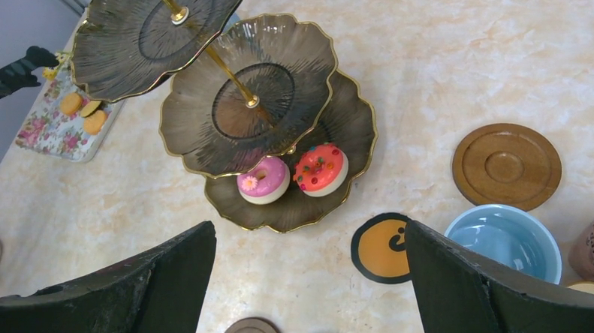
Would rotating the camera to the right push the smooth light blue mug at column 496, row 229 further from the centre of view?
no
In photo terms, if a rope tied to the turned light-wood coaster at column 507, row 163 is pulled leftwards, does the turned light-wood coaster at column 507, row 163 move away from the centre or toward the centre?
toward the centre
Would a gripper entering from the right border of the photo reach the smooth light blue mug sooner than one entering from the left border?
yes
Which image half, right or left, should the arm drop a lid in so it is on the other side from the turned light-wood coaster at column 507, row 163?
left
